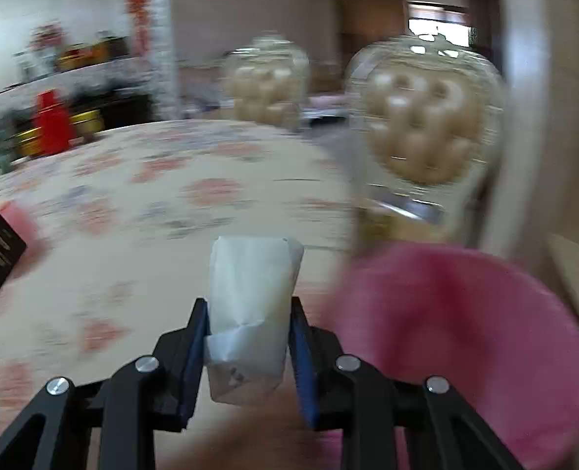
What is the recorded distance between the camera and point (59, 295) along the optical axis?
239mm

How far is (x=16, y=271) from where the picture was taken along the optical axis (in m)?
0.264

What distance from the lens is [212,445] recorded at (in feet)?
0.469

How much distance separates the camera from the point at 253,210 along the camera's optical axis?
39.0 cm

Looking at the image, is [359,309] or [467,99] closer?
[359,309]

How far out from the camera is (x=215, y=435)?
149mm

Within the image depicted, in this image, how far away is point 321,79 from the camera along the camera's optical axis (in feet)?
15.346

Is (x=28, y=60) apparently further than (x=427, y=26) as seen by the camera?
No

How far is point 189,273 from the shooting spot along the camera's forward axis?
28.0 centimetres

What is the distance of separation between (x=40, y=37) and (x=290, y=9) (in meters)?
3.978

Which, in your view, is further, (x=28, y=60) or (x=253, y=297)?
(x=28, y=60)

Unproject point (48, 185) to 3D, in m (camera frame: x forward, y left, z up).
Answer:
(0.526, 0.551, 0.115)

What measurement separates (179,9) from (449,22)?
4121 mm

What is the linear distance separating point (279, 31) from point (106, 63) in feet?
9.922

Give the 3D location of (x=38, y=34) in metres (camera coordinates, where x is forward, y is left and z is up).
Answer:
(1.552, 2.207, 1.879)

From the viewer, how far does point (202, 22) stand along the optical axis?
121.67 inches

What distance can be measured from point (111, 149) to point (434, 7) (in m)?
5.377

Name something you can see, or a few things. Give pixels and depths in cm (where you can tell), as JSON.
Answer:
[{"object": "white paper packet", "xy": [249, 303], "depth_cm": 10.8}, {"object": "pink bin", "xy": [465, 341]}]
